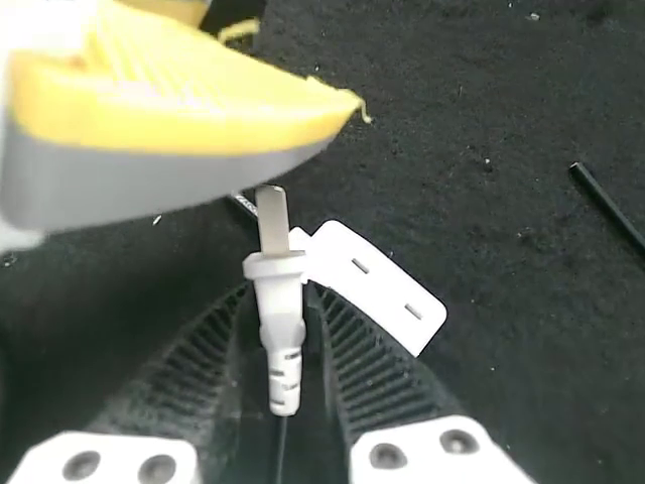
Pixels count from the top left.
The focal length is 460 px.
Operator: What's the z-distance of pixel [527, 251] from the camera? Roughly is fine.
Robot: It's about 7 inches away.
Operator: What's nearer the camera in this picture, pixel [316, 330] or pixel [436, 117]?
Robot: That's pixel [316, 330].
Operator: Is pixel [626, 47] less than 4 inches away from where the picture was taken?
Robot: No.
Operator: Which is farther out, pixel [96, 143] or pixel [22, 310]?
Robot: Looks like pixel [22, 310].
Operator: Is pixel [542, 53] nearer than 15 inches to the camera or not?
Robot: Yes.
